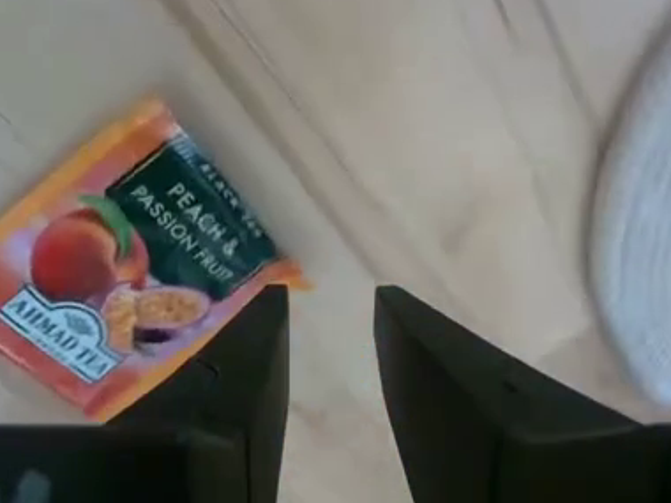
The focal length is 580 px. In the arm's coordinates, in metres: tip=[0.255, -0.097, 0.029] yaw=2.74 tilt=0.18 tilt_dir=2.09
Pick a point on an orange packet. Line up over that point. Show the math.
Orange packet: at (128, 256)
Going straight down, the gripper lands at: (295, 203)
Offset right in the picture ≈ -0.042 m
Offset up in the picture ≈ -0.008 m
Picture right, in the arm's axes = (cos(yaw), sin(yaw)) = (cos(2.74), sin(2.74)) = (-0.920, 0.391)
Picture up, in the arm's axes = (-sin(yaw), cos(yaw)) = (-0.391, -0.920)
Move = offset right * picture right + offset up * picture up = -0.042 * (-0.920, 0.391) + (-0.008) * (-0.391, -0.920) = (0.042, -0.009) m
Goal = tip + move = (0.255, -0.097) + (0.042, -0.009) = (0.297, -0.106) m
Length of the move = sqrt(0.042^2 + (-0.009)^2) = 0.043 m
Lined up before moving (within 0.02 m)? 0.043 >= 0.02, so no
